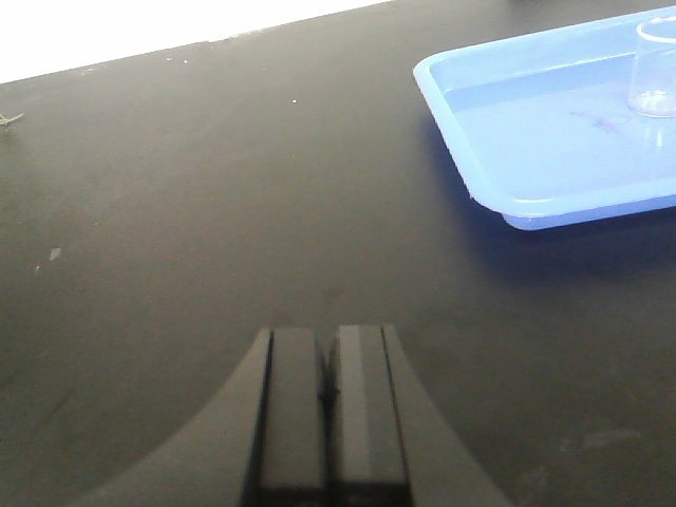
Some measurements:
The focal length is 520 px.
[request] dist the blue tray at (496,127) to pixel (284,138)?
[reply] Approximately 18.4 centimeters
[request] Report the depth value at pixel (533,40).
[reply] Approximately 46.0 centimeters
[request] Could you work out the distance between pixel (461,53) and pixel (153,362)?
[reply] Approximately 36.1 centimeters
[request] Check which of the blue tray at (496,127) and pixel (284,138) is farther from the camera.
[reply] Pixel (284,138)
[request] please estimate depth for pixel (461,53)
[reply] Approximately 46.7 centimeters
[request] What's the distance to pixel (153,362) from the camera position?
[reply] Approximately 29.1 centimeters
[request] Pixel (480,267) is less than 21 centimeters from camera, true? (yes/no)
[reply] No
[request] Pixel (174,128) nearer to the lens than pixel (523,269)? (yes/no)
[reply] No
